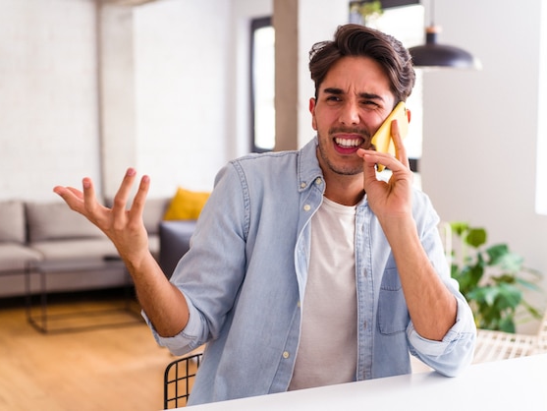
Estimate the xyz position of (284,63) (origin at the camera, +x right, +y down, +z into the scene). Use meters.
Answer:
(0.05, -0.70, 4.00)

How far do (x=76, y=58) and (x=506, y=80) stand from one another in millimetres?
3717

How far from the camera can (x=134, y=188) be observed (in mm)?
6964

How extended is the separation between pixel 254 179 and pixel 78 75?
5.42 m

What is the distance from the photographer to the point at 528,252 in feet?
15.1

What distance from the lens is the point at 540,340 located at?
3.48 metres

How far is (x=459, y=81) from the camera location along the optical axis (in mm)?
4977

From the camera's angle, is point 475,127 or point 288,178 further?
point 475,127

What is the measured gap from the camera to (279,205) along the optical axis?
1.75m

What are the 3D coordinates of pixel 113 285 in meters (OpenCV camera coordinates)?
(-1.22, 0.61, 6.16)

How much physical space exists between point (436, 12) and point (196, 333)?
3.92 meters

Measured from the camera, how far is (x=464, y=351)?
1.59 metres

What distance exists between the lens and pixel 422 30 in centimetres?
561

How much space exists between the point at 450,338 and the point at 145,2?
5.55 m

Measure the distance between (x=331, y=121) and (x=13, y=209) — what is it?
16.7ft

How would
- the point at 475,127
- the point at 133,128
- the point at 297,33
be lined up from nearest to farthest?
the point at 297,33 < the point at 475,127 < the point at 133,128

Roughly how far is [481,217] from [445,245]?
874 millimetres

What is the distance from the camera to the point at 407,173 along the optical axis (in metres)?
1.62

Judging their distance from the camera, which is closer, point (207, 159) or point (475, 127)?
point (475, 127)

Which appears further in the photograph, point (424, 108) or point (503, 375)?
point (424, 108)

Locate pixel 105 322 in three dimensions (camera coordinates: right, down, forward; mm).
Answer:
(-1161, 804, 5589)

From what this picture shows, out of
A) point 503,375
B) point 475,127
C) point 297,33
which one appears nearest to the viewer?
point 503,375

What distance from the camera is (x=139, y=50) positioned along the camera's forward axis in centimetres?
709
